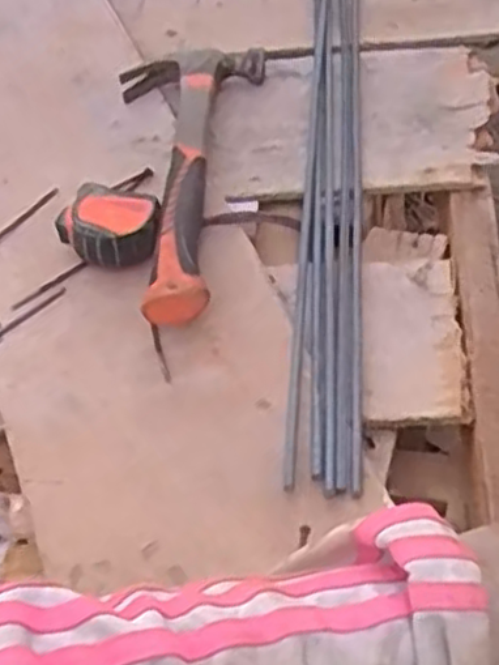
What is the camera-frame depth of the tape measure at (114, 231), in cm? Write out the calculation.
Edge pixels: (55, 226), (158, 226)
Actual size parallel to the image plane ~ 7.6 cm
Apparent size = 158 - 55 = 103 px
Focal length ~ 870 px
Depth = focal length * actual size / apparent size = 870 * 7.6 / 103 = 64.2 cm
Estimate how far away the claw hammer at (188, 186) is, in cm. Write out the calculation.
Edge pixels: (171, 54), (195, 318)
Actual size parallel to the image plane ~ 20.8 cm
Apparent size = sqrt((195 - 171)**2 + (318 - 54)**2) = 265 px
Depth = focal length * actual size / apparent size = 870 * 20.8 / 265 = 68.3 cm
